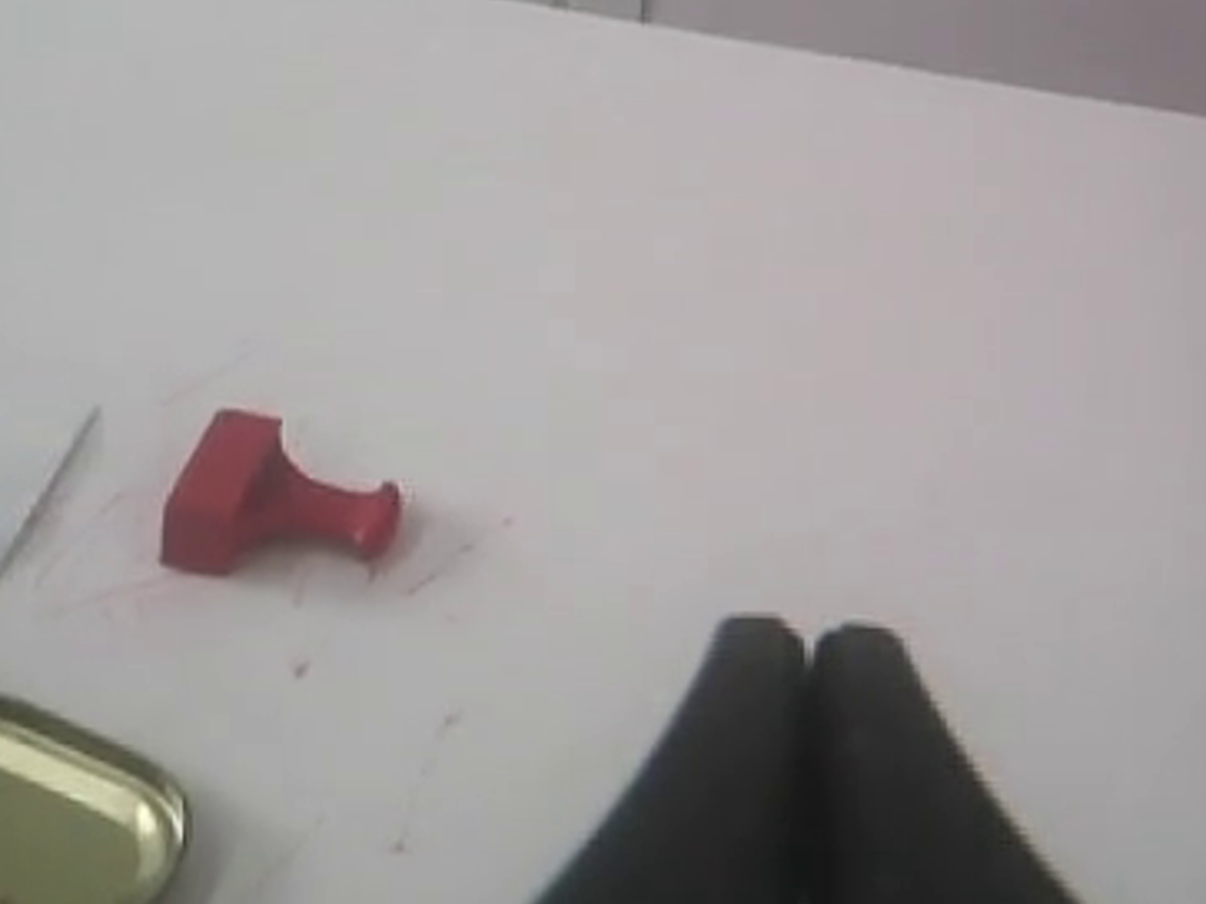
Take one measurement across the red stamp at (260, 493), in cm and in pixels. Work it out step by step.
Actual size ≈ 5.6 cm
Edge pixels: (171, 493), (400, 493)
Size in the image = 400 - 171 = 229 px
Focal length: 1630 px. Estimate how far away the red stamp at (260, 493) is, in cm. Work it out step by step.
Depth = focal length · actual size / size in the image = 1630 · 5.6 / 229 = 39.9 cm
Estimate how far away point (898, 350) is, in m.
0.539
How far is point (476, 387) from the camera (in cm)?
50.0
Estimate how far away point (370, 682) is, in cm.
39.4
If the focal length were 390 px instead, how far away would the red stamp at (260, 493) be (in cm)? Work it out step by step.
Depth = focal length · actual size / size in the image = 390 · 5.6 / 229 = 9.5 cm
